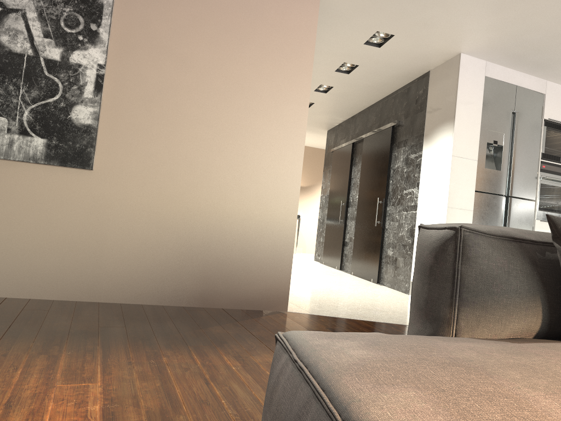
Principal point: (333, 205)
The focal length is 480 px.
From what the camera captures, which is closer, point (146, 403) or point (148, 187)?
point (146, 403)

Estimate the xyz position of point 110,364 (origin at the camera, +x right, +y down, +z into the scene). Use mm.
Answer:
(-900, 640, 1947)

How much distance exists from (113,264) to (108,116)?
38.6 inches

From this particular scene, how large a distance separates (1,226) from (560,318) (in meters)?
3.19

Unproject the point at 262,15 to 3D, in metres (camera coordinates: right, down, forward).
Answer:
(-0.51, -1.39, 3.50)

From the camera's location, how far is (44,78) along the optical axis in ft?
10.1

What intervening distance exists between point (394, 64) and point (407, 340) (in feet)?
15.3

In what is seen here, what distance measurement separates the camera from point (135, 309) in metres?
3.05

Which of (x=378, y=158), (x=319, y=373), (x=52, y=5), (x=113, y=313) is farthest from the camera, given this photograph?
(x=378, y=158)

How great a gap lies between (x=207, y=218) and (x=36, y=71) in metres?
1.41

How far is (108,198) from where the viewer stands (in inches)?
126

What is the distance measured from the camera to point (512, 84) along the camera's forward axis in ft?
16.7

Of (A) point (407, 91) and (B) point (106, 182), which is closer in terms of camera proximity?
(B) point (106, 182)

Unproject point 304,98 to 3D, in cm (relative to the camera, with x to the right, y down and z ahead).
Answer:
(-22, -80, 358)

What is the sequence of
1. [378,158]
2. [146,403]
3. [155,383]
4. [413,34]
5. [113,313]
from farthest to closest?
[378,158] → [413,34] → [113,313] → [155,383] → [146,403]

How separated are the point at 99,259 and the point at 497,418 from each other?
3.08 m

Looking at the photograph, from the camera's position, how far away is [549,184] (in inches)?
210

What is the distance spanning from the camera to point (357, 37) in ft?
15.3

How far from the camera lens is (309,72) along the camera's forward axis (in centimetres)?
360

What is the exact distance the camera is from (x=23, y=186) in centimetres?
305

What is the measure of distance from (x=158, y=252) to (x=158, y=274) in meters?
0.14

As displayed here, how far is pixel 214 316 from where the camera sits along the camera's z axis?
10.2ft

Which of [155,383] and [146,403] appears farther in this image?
[155,383]
